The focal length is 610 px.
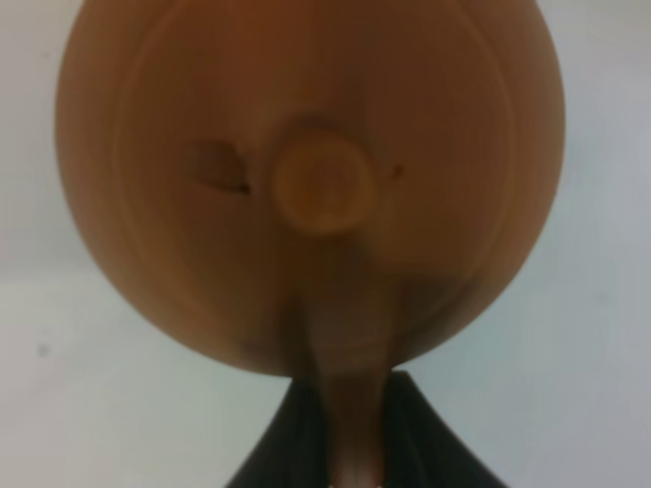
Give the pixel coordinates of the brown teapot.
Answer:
(194,263)

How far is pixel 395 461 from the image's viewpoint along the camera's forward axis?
9.6cm

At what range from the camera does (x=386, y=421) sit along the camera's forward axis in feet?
0.34
